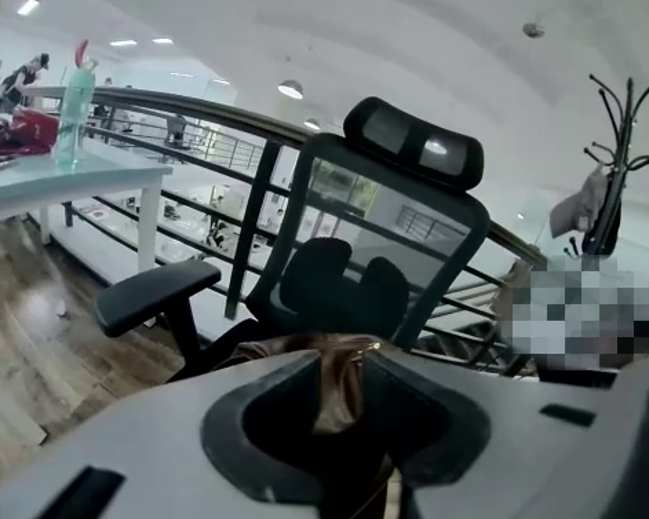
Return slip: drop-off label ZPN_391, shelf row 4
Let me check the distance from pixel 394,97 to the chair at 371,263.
4541 mm
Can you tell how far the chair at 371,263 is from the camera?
495 mm
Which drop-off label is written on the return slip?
The drop-off label is ZPN_391.
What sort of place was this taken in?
It is a bright indoor space with white walls, beside a railing that overlooks a lower floor.
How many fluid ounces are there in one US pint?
16 fluid ounces
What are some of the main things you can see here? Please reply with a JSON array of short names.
["office chair", "railing", "table", "bottle", "coat rack", "ceiling lights", "brown shiny fabric"]
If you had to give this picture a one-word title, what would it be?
Office
